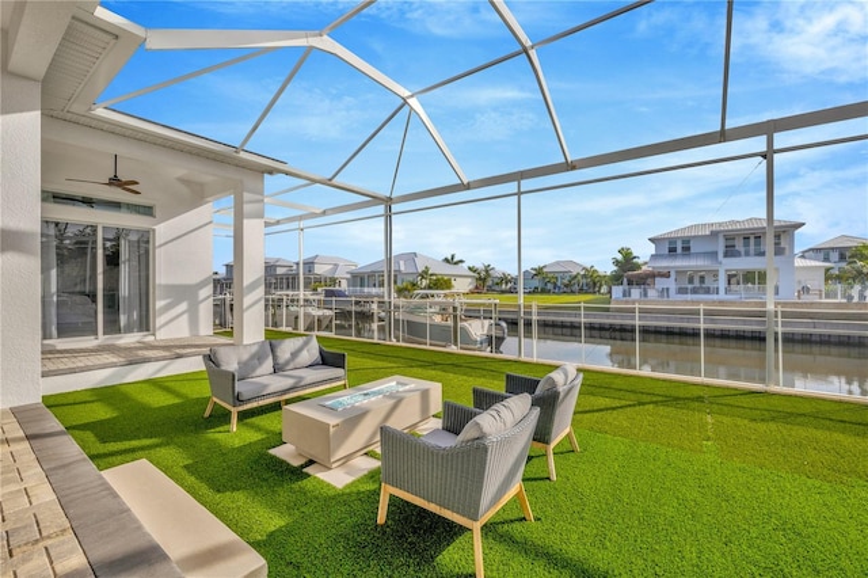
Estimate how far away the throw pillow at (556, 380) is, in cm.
303.9
